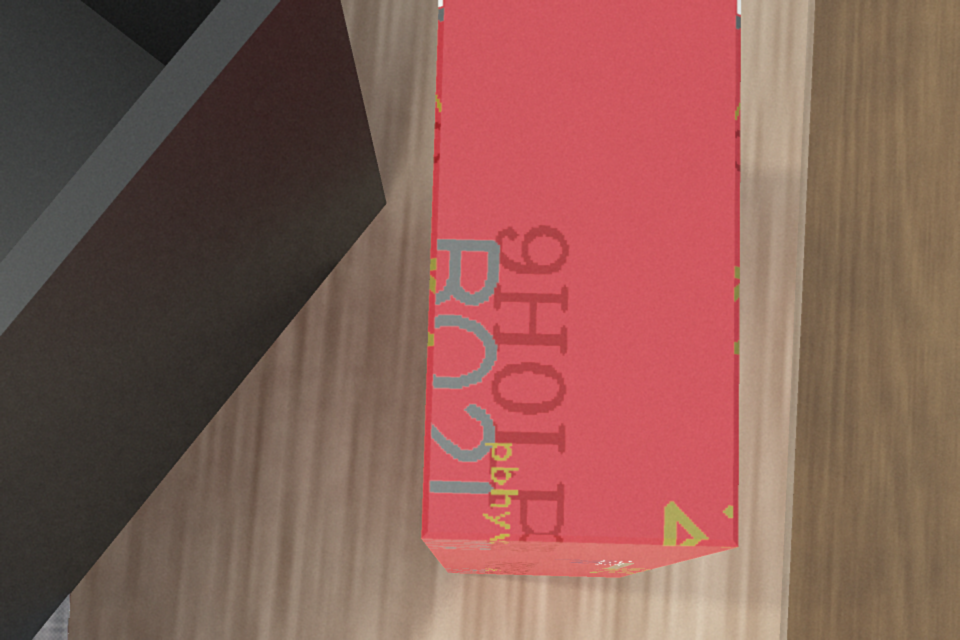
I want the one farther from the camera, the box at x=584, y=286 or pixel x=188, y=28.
Pixel x=188, y=28
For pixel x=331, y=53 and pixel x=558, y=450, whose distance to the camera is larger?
Pixel x=331, y=53
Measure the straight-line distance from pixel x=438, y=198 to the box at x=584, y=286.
0.8 in
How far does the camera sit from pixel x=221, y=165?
11.5 in
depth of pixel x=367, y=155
15.0 in
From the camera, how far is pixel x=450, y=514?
8.9 in
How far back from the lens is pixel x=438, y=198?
9.1 in
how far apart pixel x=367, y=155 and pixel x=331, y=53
3.0 in
